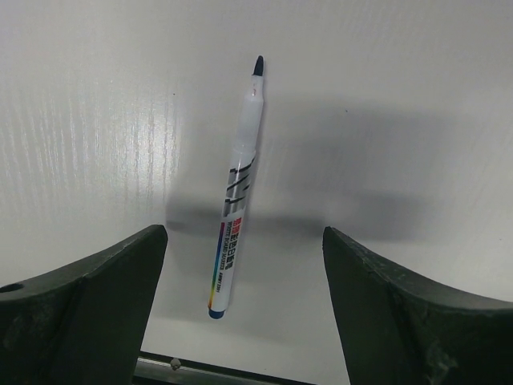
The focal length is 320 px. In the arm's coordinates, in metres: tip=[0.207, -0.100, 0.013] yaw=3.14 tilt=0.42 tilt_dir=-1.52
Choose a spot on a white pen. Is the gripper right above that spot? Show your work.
White pen: at (244, 146)
Going straight down, the gripper lands at: (258, 228)
Offset right in the picture ~ -0.005 m
Offset up in the picture ~ 0.043 m
Picture right, in the arm's axes = (cos(yaw), sin(yaw)) = (cos(3.14), sin(3.14)) = (-1.000, 0.002)
Picture up, in the arm's axes = (-sin(yaw), cos(yaw)) = (-0.002, -1.000)
Move = offset right * picture right + offset up * picture up = -0.005 * (-1.000, 0.002) + 0.043 * (-0.002, -1.000) = (0.005, -0.043) m
Target = tip + move = (0.207, -0.100) + (0.005, -0.043) = (0.212, -0.143) m
Length of the move = sqrt(0.005**2 + (-0.043)**2) = 0.043 m
Lined up (within 0.02 m)? 0.043 >= 0.02, so no
